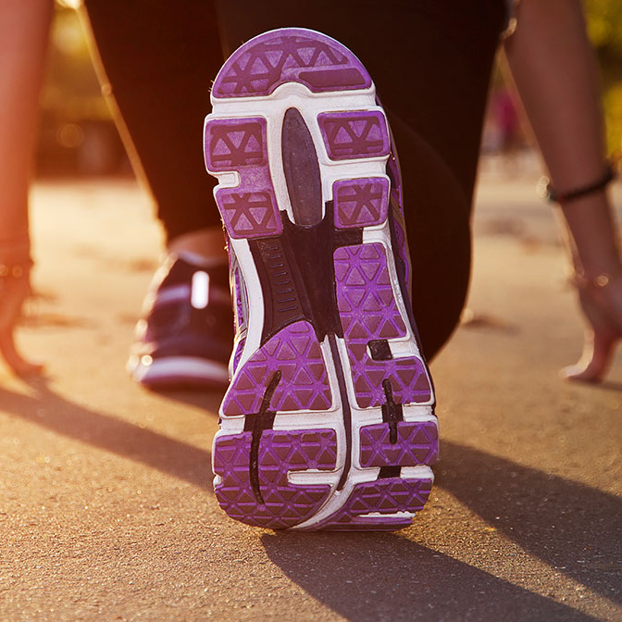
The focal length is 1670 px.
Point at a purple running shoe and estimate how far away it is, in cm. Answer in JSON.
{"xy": [316, 295], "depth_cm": 89.4}
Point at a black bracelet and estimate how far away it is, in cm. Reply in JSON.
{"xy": [581, 190], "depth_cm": 133.3}
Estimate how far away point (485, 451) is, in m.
1.139
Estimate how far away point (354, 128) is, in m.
0.894
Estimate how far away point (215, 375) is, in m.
1.299
